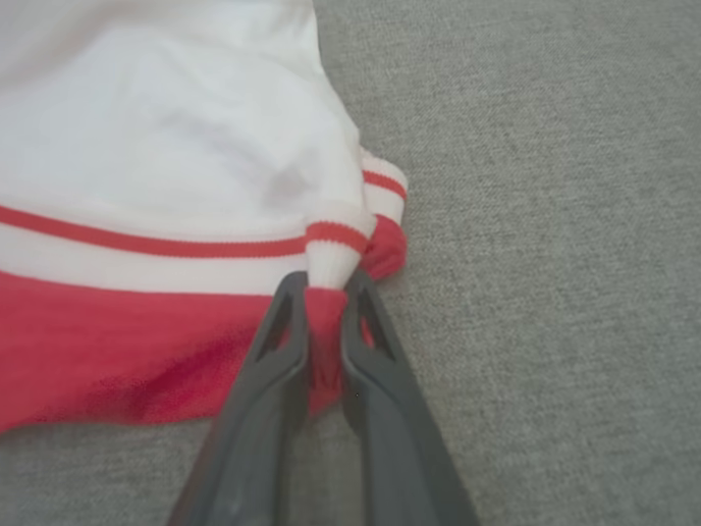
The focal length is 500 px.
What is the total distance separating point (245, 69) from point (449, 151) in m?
0.060

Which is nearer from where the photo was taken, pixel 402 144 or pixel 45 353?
pixel 45 353

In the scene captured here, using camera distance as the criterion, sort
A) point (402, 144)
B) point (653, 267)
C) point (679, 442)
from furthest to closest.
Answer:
point (402, 144)
point (653, 267)
point (679, 442)

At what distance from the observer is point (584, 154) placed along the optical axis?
13.0cm

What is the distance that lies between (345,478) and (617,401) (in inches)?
2.11

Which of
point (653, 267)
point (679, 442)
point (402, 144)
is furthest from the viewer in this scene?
point (402, 144)

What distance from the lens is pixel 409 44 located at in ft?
0.536

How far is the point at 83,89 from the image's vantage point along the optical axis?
0.142m

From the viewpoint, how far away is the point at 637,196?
121mm

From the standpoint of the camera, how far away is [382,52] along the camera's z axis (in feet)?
0.529

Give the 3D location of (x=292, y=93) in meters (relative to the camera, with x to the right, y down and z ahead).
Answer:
(-0.015, -0.043, 0.129)

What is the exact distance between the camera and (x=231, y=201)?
121 millimetres

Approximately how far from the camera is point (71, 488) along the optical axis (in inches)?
3.60

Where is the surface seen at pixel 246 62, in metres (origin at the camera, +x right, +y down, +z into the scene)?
(-0.029, -0.055, 0.138)

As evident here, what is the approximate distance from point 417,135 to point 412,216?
2.9 cm

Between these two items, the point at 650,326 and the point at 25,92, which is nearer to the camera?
the point at 650,326

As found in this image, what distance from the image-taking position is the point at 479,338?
10.3 centimetres

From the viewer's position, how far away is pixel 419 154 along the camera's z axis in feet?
0.436

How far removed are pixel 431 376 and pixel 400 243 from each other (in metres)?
0.030

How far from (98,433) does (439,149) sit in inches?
4.12

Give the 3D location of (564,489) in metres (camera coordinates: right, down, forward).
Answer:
(0.038, 0.040, 0.086)

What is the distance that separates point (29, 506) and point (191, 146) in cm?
8.7

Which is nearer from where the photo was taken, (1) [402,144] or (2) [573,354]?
(2) [573,354]
